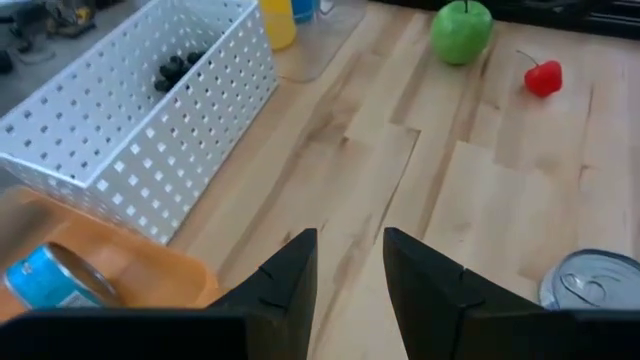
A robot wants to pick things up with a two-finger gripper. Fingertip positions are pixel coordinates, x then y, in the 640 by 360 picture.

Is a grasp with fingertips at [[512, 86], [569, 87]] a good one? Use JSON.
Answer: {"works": true}

